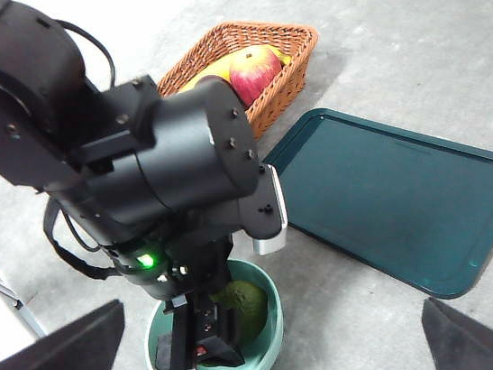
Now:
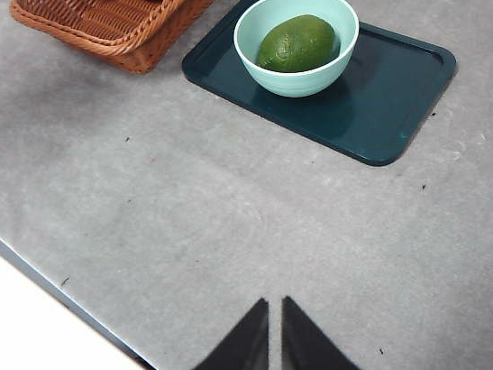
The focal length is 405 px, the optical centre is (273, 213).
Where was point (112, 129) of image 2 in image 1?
hidden
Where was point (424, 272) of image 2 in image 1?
out of view
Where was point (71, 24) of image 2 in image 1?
hidden
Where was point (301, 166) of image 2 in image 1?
[359, 297]
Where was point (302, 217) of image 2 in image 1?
[361, 360]
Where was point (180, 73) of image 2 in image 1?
hidden
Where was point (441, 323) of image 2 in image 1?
out of view
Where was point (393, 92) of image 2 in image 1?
[459, 210]
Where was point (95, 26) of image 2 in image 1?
hidden
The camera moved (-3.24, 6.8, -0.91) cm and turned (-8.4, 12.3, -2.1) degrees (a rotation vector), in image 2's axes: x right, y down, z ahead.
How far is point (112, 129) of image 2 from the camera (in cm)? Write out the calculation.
Match in image 1: hidden, so can't triangulate
Estimated depth ≈ 43.9 cm
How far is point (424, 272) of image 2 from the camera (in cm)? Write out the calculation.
Match in image 1: out of view, so can't triangulate
Estimated depth ≈ 33.1 cm
